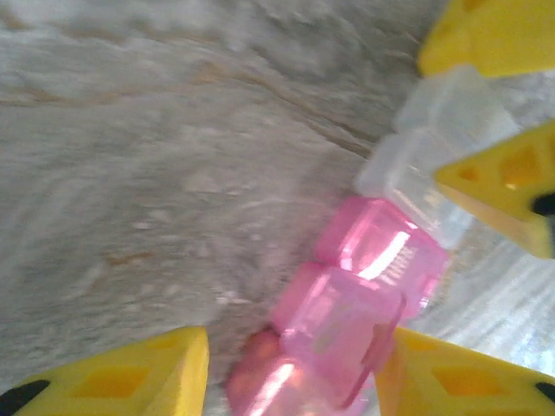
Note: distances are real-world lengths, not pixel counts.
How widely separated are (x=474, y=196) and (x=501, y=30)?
0.209ft

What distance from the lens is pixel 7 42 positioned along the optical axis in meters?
0.095

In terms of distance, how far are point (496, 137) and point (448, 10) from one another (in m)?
0.050

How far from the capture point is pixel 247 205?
0.405 feet

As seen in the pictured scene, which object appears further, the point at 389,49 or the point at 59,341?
the point at 389,49

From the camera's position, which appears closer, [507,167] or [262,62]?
[507,167]

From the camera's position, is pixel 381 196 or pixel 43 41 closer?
pixel 43 41

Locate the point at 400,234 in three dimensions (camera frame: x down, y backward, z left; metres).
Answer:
(0.009, -0.124, -0.042)

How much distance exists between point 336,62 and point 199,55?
0.049m

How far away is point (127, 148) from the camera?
10.8 cm

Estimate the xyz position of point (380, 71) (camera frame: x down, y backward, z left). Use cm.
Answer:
(-5.2, -13.9, -3.9)

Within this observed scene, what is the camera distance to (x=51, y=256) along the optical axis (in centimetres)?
10.3

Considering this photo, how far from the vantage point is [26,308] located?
0.333ft

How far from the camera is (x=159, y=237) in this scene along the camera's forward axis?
4.47 inches

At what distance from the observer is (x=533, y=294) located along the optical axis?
18.7cm

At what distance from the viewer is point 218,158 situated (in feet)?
0.389

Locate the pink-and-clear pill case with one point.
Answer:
[374,274]
